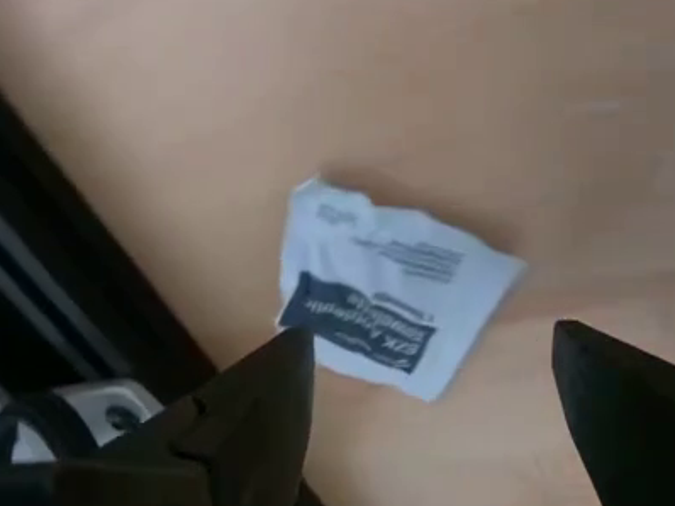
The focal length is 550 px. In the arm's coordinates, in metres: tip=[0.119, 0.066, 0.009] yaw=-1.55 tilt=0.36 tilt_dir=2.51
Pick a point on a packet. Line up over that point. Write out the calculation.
Packet: pixel (392, 289)
Spot straight below the gripper: (442, 286)
Offset right in the picture ≈ -0.011 m
Offset up in the picture ≈ -0.004 m
Picture right, in the arm's axes = (cos(yaw), sin(yaw)) = (cos(-1.55), sin(-1.55)) = (0.021, -1.000)
Picture up, in the arm's axes = (-sin(yaw), cos(yaw)) = (1.000, 0.021)
Move = offset right · picture right + offset up · picture up = -0.011 · (0.021, -1.000) + (-0.004) · (1.000, 0.021) = (-0.004, 0.011) m
New position = tip + move = (0.119, 0.066) + (-0.004, 0.011) = (0.115, 0.077) m
Distance to move = √((-0.004)² + 0.011²) = 0.012 m
Lined up before the move (within 0.02 m)? 0.012 < 0.02, so yes
